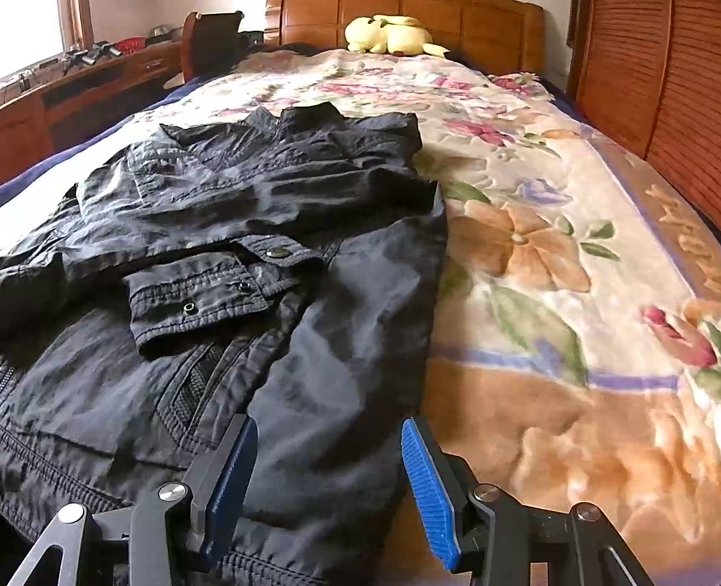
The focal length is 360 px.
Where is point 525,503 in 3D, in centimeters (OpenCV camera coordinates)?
(8.3, 9.8, 13.9)

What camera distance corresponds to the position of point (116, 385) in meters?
0.158

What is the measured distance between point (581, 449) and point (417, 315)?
0.130 m

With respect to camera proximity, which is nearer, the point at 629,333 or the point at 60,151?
the point at 629,333

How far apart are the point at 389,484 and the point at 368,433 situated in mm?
24

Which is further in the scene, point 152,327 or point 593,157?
point 593,157

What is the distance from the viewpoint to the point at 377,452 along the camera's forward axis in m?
0.142

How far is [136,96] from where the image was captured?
133.8cm

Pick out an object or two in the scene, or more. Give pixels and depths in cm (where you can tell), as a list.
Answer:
- long wooden dresser (13,123)
- dark jacket (239,309): 21.0 cm
- floral blanket (564,286): 29.4 cm
- slatted wooden wardrobe (681,83)
- yellow plush toy (390,34): 129.8 cm
- wooden headboard (407,1)

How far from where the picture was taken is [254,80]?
1.117 m

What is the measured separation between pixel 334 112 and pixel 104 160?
47.6 centimetres

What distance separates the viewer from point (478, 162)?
0.502 m

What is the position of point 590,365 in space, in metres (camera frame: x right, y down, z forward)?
(0.166, 0.047, 0.217)

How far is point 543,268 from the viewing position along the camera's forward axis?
0.315m

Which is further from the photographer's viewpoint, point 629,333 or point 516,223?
point 516,223

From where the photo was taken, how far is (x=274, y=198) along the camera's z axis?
308mm

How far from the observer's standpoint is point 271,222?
289mm

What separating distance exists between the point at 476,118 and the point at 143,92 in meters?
1.608
